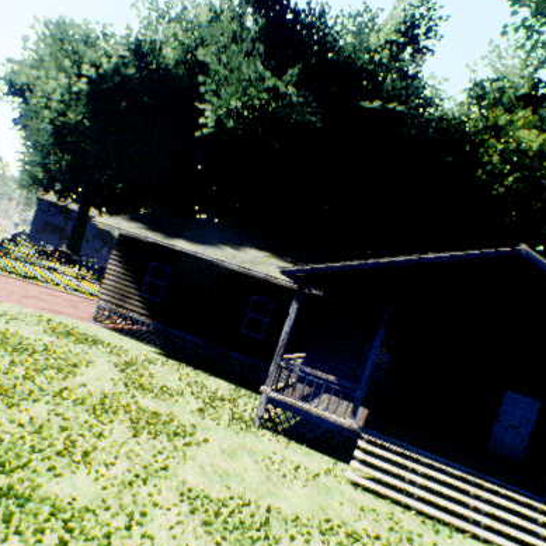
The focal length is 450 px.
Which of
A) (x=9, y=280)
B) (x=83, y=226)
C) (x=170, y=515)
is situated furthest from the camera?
(x=83, y=226)

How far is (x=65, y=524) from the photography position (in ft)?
17.7

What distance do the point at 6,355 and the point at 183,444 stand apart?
568cm

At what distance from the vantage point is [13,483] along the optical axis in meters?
5.88

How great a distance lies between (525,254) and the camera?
11.1 meters

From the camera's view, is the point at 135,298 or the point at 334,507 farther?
the point at 135,298

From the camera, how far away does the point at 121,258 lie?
67.0 ft

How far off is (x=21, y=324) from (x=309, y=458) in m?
11.0

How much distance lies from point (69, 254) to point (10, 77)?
19631 millimetres

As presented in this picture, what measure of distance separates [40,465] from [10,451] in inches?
22.3

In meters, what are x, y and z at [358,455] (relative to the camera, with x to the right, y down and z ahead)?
(2.12, 4.57, 10.92)

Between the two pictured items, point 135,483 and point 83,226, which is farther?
point 83,226

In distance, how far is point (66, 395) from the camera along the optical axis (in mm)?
10042

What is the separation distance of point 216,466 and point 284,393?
193 inches

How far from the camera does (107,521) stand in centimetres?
568

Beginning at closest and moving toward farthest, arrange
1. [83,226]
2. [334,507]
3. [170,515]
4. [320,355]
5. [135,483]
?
[170,515]
[135,483]
[334,507]
[320,355]
[83,226]

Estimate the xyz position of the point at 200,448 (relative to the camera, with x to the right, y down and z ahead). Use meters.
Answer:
(-1.61, 3.85, 9.49)

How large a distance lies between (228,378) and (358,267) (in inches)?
338

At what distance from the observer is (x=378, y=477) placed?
10428 millimetres

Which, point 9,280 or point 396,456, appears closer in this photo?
point 396,456

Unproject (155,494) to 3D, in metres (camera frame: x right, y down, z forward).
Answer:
(-1.90, 3.56, 6.88)

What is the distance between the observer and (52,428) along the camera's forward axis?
802 centimetres

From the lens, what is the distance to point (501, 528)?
9656 mm
